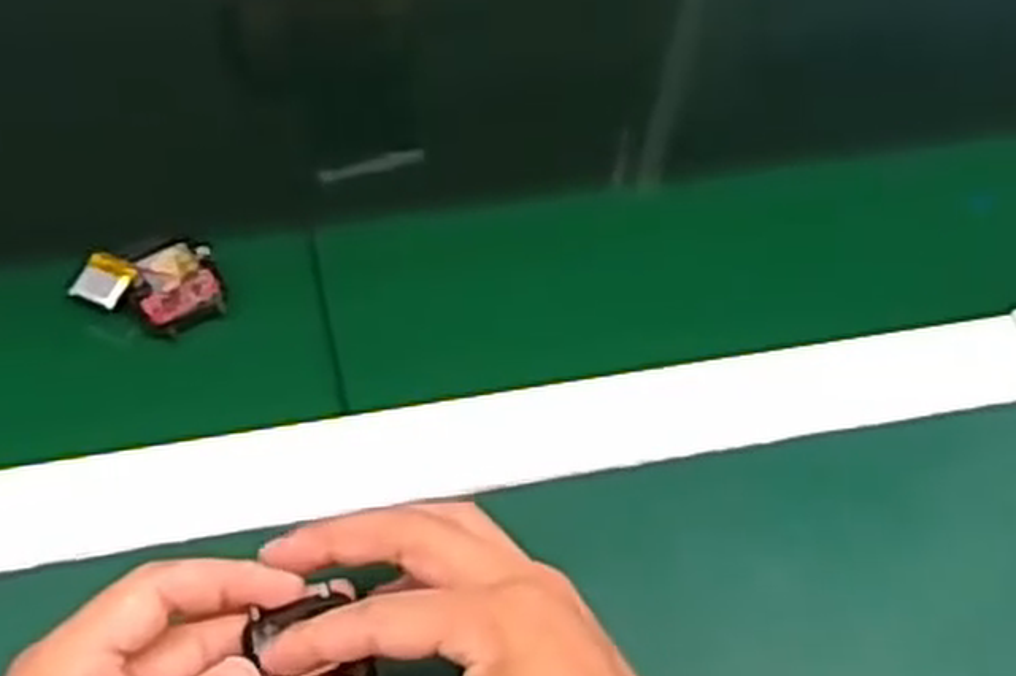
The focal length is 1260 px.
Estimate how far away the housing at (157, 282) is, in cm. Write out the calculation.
Edge pixels: (68, 297), (221, 275)
Actual size ≈ 6.2 cm
Size in pixels = √((221 - 68)² + (297 - 275)²) = 155 px
Distance from the camera = focal length × actual size / size in pixels = 1260 × 6.2 / 155 = 50.4 cm
